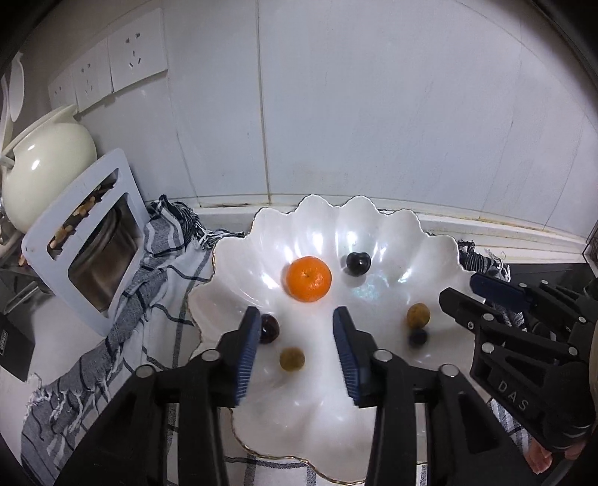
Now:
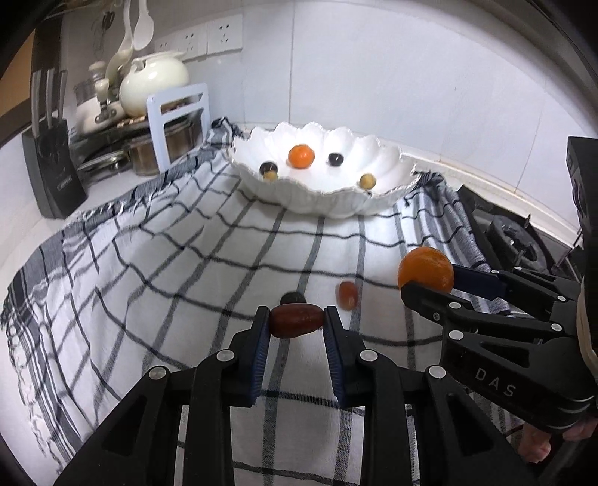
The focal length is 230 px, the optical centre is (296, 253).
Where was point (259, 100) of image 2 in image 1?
[212, 159]
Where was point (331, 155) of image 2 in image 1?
[351, 258]
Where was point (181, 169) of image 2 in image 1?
[124, 326]
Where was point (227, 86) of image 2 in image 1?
[155, 141]
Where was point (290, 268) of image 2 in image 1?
out of view
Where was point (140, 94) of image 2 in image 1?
[25, 206]
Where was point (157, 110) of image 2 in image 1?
[46, 259]
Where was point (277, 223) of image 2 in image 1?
hidden
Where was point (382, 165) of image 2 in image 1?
[428, 267]
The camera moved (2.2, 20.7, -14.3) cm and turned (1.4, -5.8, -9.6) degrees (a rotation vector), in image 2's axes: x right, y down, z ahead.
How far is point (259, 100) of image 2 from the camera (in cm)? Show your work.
Match in image 1: (212, 159)
Lens distortion: too large to triangulate
Estimated depth ≈ 41.1 cm
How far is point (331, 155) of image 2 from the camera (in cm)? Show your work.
Match in image 1: (351, 258)
Lens distortion: too large to triangulate
Estimated depth ≈ 39.0 cm
